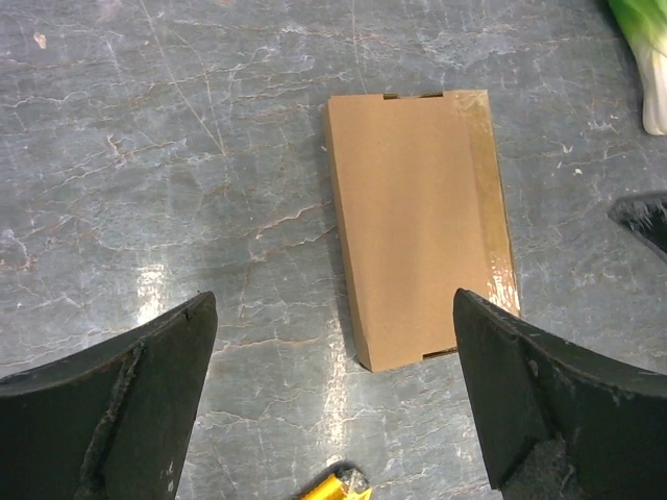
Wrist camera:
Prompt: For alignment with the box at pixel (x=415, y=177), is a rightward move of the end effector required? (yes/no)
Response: yes

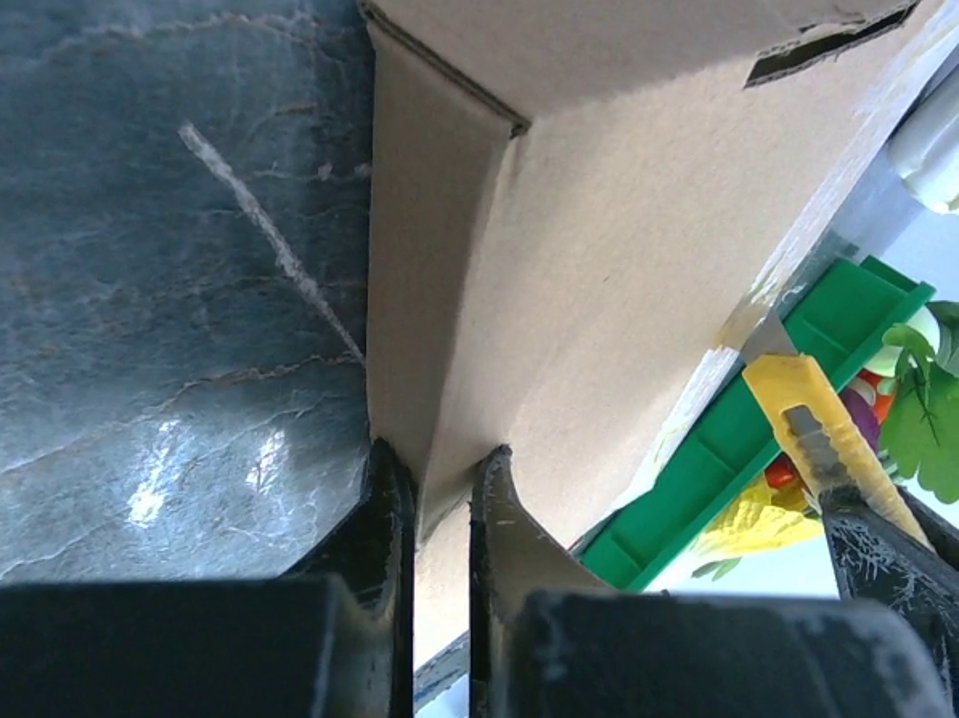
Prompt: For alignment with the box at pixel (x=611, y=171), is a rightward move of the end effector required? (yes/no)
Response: yes

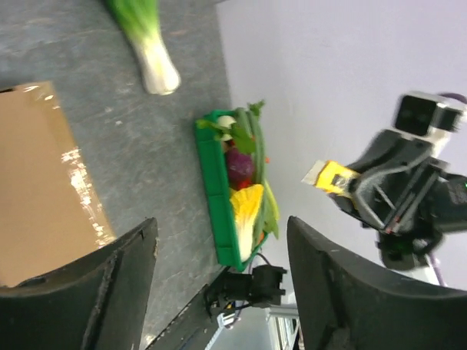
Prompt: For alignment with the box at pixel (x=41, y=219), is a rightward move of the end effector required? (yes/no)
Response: no

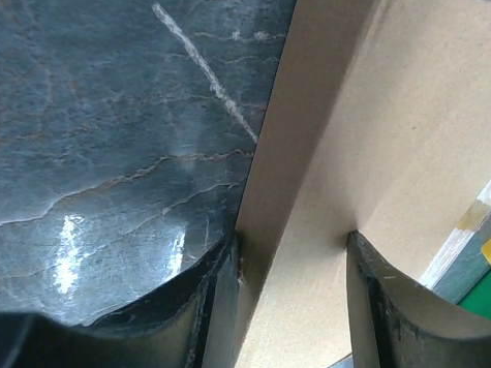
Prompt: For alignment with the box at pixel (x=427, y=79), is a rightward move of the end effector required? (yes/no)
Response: yes

